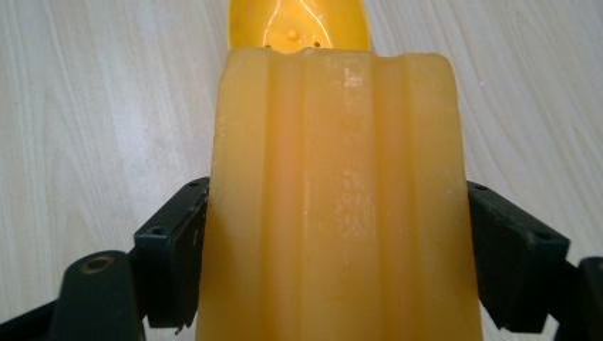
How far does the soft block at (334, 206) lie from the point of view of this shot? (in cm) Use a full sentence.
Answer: The soft block at (334, 206) sits 7.6 cm from the camera.
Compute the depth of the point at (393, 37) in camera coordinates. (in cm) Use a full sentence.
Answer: The z-distance from the camera to the point at (393, 37) is 23.2 cm.
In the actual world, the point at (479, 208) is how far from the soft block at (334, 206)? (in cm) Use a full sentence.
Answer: The estimated distance from the soft block at (334, 206) to the point at (479, 208) is 3.6 cm.
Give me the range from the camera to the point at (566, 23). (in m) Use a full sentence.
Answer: Relative to the camera, the point at (566, 23) sits at a depth of 0.246 m.
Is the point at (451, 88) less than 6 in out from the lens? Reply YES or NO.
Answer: YES
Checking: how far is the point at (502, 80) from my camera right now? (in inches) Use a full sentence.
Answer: Measured from the camera, the point at (502, 80) is 9.2 in away.
